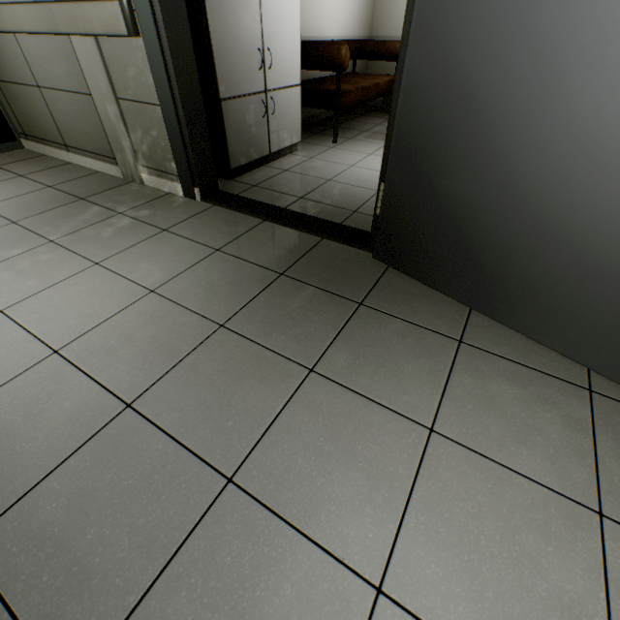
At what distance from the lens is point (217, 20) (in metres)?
2.21

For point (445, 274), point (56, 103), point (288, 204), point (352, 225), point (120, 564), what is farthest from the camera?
point (56, 103)

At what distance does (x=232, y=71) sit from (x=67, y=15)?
1.11 meters

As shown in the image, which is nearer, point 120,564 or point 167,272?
point 120,564

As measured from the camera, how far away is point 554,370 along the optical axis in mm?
1313

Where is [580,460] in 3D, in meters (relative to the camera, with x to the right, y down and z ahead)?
(0.90, 0.50, 1.04)

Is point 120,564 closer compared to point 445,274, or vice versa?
point 120,564

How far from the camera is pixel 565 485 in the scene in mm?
978

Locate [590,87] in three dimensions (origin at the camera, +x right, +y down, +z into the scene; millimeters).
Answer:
(841, -666, 929)

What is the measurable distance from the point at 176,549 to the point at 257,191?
254 cm

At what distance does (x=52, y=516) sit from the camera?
90cm

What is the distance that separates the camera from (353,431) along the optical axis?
1102 millimetres

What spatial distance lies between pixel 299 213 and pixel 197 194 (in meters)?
0.89

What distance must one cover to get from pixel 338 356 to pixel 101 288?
135cm

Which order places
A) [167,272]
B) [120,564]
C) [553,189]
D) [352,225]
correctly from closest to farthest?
[120,564] < [553,189] < [167,272] < [352,225]

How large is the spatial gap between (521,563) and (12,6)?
438cm

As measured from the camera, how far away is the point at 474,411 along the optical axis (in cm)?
117

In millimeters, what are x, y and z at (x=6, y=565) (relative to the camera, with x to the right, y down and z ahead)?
(-800, 673, 817)

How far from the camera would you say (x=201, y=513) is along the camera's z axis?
2.98ft

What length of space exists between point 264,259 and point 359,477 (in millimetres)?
1337

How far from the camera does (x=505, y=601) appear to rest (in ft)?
2.55

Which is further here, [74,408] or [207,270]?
[207,270]

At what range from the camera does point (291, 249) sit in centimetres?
201
